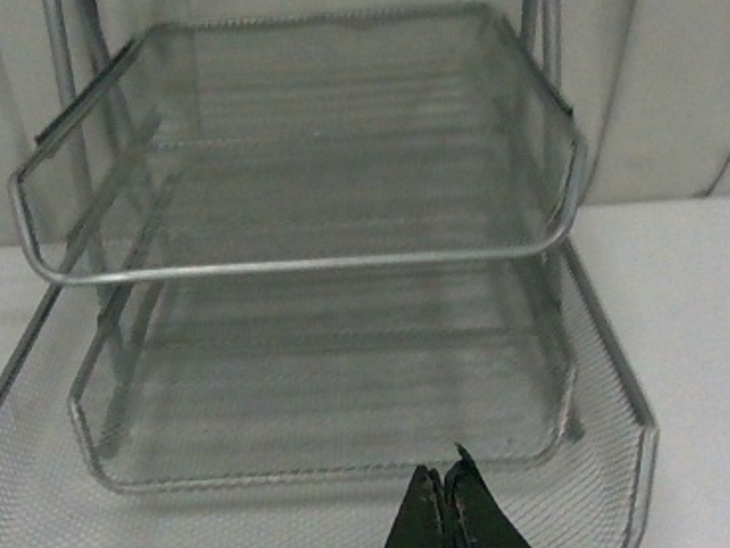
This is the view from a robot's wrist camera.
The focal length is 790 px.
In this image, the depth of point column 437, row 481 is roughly 9.2 cm.
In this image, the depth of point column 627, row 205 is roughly 69.6 cm.
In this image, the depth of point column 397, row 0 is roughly 59.6 cm.
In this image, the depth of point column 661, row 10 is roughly 60.1 cm.
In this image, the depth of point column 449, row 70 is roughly 61.5 cm.
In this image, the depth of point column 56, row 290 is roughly 37.0 cm.
